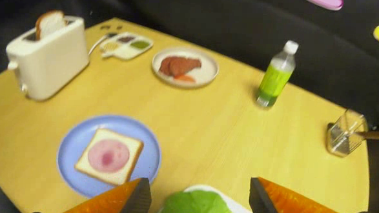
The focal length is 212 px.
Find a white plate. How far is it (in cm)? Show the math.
Location: (208, 63)
Edges: (152, 67), (218, 67)
Apparent size = 218 - 152 = 66 px
Physical size ~ 20.3 cm
Depth = focal length * physical size / apparent size = 212 * 20.3 / 66 = 65.2 cm
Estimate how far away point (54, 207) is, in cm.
23.9
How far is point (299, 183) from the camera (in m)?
0.37
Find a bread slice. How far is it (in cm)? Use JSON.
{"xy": [118, 177], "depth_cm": 31.1}
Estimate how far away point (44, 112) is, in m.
0.40
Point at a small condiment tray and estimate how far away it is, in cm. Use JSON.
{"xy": [128, 45], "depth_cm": 69.8}
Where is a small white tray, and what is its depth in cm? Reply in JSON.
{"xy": [244, 212], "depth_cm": 30.8}
